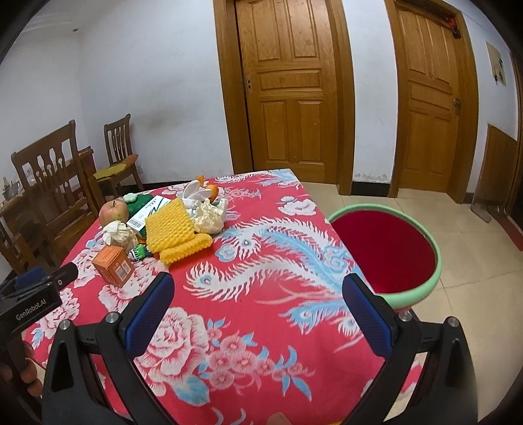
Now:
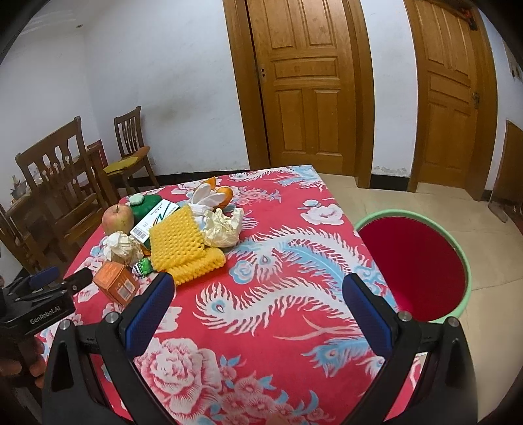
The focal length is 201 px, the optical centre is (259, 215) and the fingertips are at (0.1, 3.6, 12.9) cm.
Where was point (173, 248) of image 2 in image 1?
[167, 232]
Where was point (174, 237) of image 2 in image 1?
[167, 223]
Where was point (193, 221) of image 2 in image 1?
[184, 210]
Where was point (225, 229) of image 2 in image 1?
[212, 216]
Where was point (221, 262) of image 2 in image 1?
[208, 242]
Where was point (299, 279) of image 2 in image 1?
[276, 256]
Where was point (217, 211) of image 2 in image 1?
[205, 201]
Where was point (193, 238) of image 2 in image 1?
[185, 223]
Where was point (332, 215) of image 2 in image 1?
[306, 207]
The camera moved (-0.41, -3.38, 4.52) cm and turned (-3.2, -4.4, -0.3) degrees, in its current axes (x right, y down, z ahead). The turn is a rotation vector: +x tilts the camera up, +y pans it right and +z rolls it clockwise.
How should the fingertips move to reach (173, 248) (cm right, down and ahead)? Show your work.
Same point in image 1: (167, 232)
Lens distortion: small
With the camera's turn undone = (167, 232) rotated by (3.2, 4.4, 0.3) degrees = (185, 220)
Parallax in y = 220 - 248 = -28 px
Pixels from centre = 220 - 215 = 5 px
Depth = (focal length * move down - pixels from centre * move ahead) / parallax = (201 * (-3.38) - 5 * 4.52) / (-28) = (-679.38 - 22.6) / (-28) = -701.98 / (-28) = 25.1 cm
Right of the camera ~ -11.5 cm
Down from the camera ~ 4.4 cm
From the fingertips = (right, down, depth) - fingertips = (-11.5, 4.4, 25.1) - (0.1, 3.6, 12.9) = (-11.6, 0.8, 12.2) cm
Between the fingers? no
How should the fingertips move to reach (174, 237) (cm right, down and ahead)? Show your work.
Same point in image 1: (167, 223)
Lens distortion: small
With the camera's turn undone = (167, 223) rotated by (3.2, 4.4, 0.3) degrees = (185, 211)
Parallax in y = 211 - 237 = -26 px
Pixels from centre = 211 - 215 = -4 px
Depth = (focal length * move down - pixels from centre * move ahead) / parallax = (201 * (-3.38) - (-4) * 4.52) / (-26) = (-679.38 - (-18.08)) / (-26) = -661.3 / (-26) = 25.4 cm
Right of the camera ~ -11.5 cm
Down from the camera ~ 2.9 cm
From the fingertips = (right, down, depth) - fingertips = (-11.5, 2.9, 25.4) - (0.1, 3.6, 12.9) = (-11.6, -0.7, 12.5) cm
Between the fingers? no
